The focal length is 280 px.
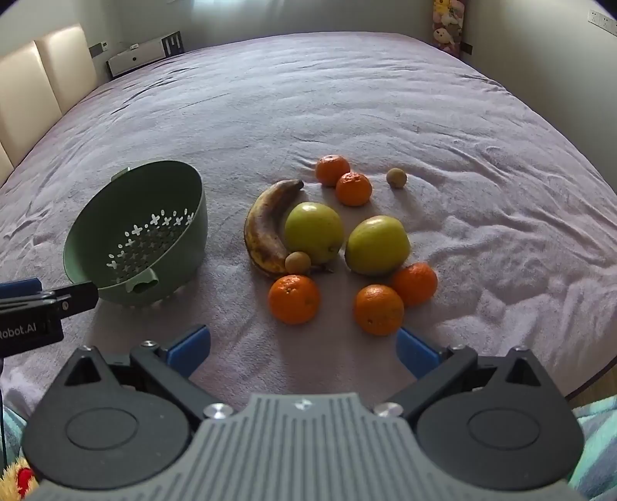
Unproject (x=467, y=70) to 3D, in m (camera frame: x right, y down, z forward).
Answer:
(0.612, -0.711, 0.781)

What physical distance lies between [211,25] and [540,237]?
2.394m

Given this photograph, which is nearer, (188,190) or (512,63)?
(188,190)

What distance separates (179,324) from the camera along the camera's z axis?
281 mm

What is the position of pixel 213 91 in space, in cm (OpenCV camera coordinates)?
(-25.8, -48.3, 69.6)

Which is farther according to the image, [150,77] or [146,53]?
[146,53]

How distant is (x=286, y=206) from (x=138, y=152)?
415mm

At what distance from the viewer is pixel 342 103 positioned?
551 millimetres

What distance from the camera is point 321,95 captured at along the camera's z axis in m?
0.586

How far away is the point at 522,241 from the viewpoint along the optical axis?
12.02 inches

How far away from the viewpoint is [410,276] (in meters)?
0.254

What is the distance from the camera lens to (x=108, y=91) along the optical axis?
1.033 m

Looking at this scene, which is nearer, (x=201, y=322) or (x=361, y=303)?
(x=361, y=303)

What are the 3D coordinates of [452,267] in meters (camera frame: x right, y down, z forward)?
(0.165, 0.008, 0.293)

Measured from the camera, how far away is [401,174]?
1.169ft

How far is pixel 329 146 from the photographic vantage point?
44.5cm

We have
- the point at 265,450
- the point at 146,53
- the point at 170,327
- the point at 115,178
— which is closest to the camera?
the point at 265,450

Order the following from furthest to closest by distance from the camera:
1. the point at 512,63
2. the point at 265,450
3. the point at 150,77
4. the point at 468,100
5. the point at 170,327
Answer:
the point at 512,63 > the point at 150,77 > the point at 468,100 > the point at 170,327 > the point at 265,450

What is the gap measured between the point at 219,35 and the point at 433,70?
5.808 ft

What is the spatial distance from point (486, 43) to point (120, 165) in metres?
2.380

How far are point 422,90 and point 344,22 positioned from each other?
1.707 meters

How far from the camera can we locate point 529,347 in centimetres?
22.6

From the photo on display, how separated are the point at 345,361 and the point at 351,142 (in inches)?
13.88
